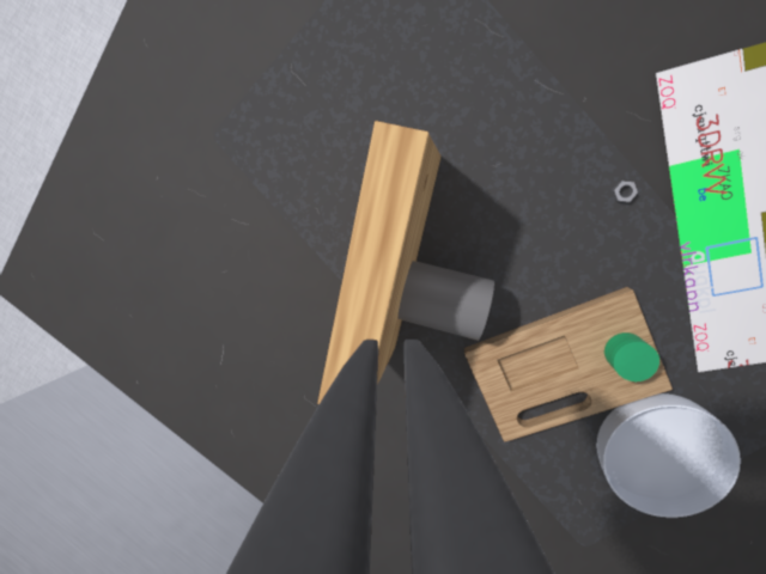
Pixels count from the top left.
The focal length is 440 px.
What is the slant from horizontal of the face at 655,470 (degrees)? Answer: 0
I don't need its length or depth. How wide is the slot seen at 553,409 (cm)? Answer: 1.5
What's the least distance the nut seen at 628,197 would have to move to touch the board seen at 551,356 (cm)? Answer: 6.1
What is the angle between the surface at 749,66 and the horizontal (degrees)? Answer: 0
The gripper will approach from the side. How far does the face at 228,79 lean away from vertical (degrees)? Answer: 90
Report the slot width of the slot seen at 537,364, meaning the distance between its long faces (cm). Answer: 2.8
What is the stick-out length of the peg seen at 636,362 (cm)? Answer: 2.1
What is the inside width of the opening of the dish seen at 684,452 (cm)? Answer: 8.6
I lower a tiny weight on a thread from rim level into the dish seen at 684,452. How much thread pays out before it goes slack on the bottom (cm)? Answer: 1.8
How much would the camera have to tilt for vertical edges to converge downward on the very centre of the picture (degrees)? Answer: 15
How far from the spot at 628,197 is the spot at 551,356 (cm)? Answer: 12.4
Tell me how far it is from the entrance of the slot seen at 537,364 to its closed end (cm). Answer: 0.6
